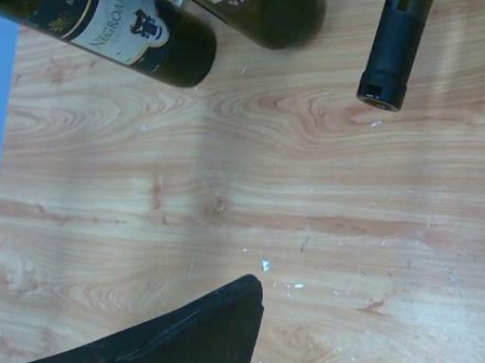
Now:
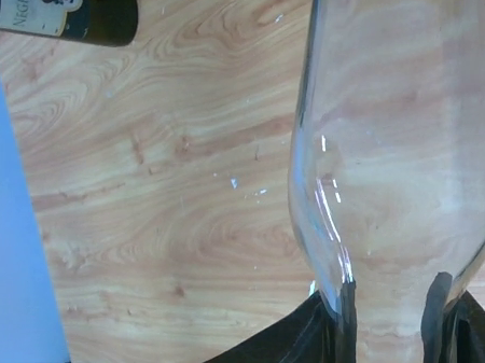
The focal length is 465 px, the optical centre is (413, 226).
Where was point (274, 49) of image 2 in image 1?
[360, 150]
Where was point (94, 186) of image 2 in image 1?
[84, 212]
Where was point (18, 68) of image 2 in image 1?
[42, 65]
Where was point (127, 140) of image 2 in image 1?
[148, 179]
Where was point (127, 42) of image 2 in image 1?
[189, 86]
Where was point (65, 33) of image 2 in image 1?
[135, 64]
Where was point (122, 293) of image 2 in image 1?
[72, 338]
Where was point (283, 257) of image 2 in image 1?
out of view
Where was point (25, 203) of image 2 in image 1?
out of view
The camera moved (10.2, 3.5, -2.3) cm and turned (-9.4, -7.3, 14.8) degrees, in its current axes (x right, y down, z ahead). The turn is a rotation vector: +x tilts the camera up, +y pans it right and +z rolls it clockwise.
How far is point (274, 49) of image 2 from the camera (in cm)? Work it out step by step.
Match in image 1: (360, 150)
Lens distortion: small
Corrected for the turn = (360, 150) rotated by (9.4, 7.3, -14.8) degrees = (390, 80)
Parallax in x = 390 − 274 = 116 px
Pixels from centre = 390 − 413 = -23 px
Depth = (focal length × move right − pixels from centre × move ahead) ÷ parallax = (465 × 10.2 − (-23) × (-2.3)) ÷ 116 = (4743 − 52.9) ÷ 116 = 4690.1 ÷ 116 = 40.4 cm
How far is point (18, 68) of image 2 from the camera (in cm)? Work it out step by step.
Match in image 1: (42, 65)
Lens distortion: too large to triangulate
Depth ≈ 64.9 cm
